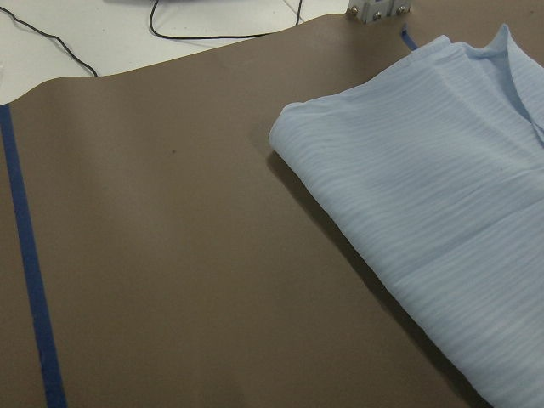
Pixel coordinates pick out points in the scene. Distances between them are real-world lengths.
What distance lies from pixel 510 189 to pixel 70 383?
0.33 meters

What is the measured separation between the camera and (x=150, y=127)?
34.4 cm

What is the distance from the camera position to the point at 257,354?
0.793 ft

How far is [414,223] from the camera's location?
290 millimetres

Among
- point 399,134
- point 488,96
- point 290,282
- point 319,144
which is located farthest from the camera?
point 488,96

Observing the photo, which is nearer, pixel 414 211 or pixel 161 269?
pixel 161 269

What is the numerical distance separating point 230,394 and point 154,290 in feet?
0.27

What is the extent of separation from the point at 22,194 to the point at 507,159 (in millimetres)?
391

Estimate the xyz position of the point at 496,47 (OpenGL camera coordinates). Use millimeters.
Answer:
(233, 166, -409)

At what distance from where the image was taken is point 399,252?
0.887 ft

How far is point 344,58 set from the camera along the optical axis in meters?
0.41

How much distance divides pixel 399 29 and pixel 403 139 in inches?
6.61

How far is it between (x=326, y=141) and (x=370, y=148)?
43mm

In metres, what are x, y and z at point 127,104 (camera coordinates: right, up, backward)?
(-0.131, 0.092, -0.357)

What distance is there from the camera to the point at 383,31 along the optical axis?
0.44m

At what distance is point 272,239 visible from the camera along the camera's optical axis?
0.944ft

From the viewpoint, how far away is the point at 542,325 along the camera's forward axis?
0.26 meters

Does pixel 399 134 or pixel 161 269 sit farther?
pixel 399 134

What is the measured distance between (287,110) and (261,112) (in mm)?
41

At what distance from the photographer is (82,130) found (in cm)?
33.8

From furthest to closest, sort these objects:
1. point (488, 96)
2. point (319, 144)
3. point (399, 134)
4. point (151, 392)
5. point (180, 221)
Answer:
point (488, 96) → point (399, 134) → point (319, 144) → point (180, 221) → point (151, 392)

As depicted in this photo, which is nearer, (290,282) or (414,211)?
(290,282)

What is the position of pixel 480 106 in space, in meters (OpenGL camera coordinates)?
(0.199, 0.095, -0.377)
